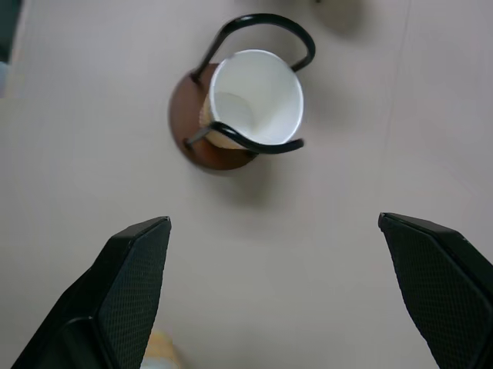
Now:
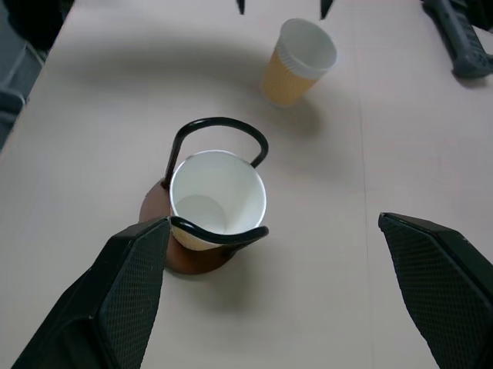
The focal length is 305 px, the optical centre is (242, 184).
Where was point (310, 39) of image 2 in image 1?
out of view
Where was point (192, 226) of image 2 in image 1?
[233, 132]
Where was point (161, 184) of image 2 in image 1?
[190, 75]
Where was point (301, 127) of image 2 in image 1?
[344, 22]
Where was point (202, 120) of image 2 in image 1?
[251, 16]
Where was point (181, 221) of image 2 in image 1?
[223, 126]
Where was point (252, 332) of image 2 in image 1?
[266, 224]
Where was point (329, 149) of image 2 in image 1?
[368, 51]
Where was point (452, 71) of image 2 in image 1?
out of view
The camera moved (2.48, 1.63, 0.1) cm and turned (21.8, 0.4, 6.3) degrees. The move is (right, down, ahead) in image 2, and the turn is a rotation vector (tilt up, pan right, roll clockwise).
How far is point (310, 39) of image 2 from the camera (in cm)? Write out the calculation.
Same point in image 1: out of view, so can't triangulate
Depth: about 37.5 cm
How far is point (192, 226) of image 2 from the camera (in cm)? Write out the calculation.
Same point in image 1: (233, 132)
Lens distortion: small
With the camera's turn undone = (233, 132) rotated by (-21.8, -0.4, -6.3) degrees = (232, 251)
Parallax in x = 232 - 192 = 40 px
Pixels from centre = 232 - 242 = -10 px
Depth = (focal length * move right - pixels from centre * move ahead) / parallax = (305 * 2.48 - (-10) * 0.1) / 40 = (756.4 - (-1)) / 40 = 757.4 / 40 = 18.9 cm
